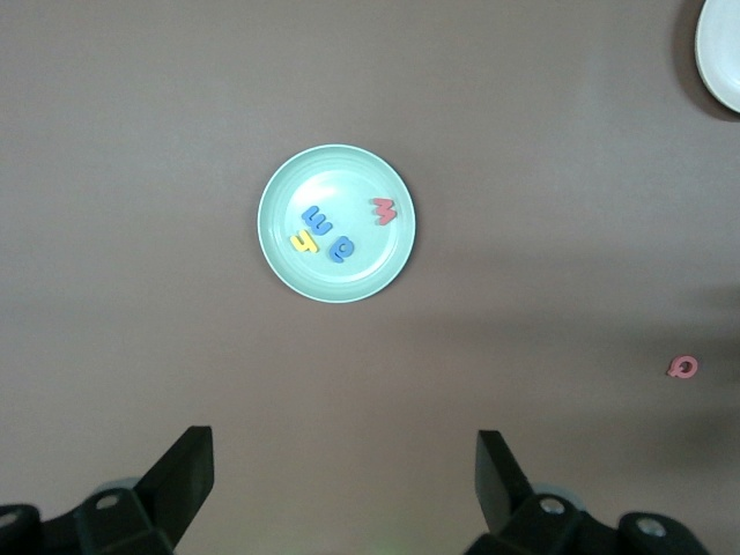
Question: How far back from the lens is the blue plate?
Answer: 58.1 centimeters

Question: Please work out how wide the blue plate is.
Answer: 19.8 centimeters

